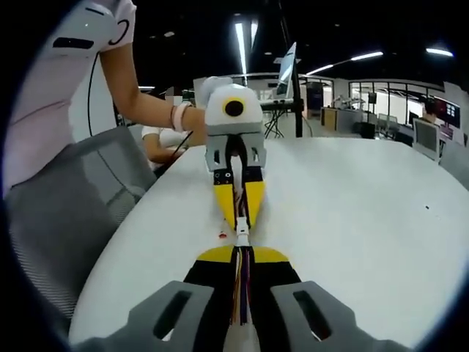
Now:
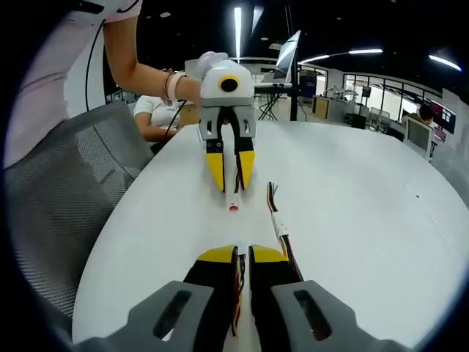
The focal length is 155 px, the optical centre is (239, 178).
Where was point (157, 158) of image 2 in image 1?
[161, 181]
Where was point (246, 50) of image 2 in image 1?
[251, 66]
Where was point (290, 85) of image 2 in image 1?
[291, 100]
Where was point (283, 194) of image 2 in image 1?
[280, 218]
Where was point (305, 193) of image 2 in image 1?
[304, 216]
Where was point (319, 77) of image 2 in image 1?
[325, 88]
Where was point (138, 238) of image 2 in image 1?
[137, 258]
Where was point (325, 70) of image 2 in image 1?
[331, 80]
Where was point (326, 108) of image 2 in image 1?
[335, 119]
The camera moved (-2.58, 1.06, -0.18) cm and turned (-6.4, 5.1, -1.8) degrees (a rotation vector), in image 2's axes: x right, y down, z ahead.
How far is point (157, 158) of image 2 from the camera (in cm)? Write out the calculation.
Match in image 1: (161, 181)
Lens distortion: too large to triangulate
Depth by eye ≈ 32.4 cm
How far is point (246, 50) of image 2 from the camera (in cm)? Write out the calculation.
Match in image 1: (251, 66)
Lens distortion: too large to triangulate
Depth by eye ≈ 413.9 cm
